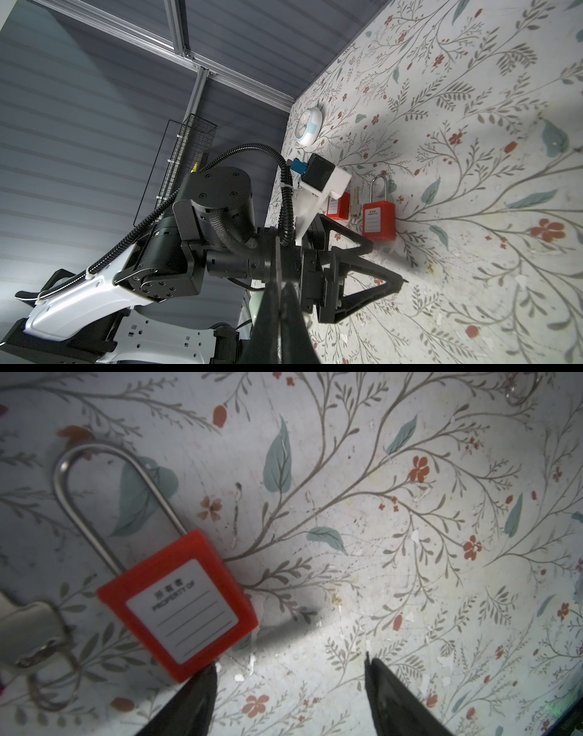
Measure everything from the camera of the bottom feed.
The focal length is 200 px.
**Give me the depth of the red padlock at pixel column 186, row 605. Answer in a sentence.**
The camera sees the red padlock at pixel column 186, row 605 at a depth of 0.077 metres.

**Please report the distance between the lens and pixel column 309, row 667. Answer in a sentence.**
Seen from the camera, pixel column 309, row 667 lies at a depth of 0.122 metres.

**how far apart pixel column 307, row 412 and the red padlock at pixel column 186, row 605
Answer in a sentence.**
The straight-line distance between pixel column 307, row 412 and the red padlock at pixel column 186, row 605 is 0.099 metres.

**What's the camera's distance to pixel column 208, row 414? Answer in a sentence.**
The range from the camera to pixel column 208, row 414 is 0.088 metres.

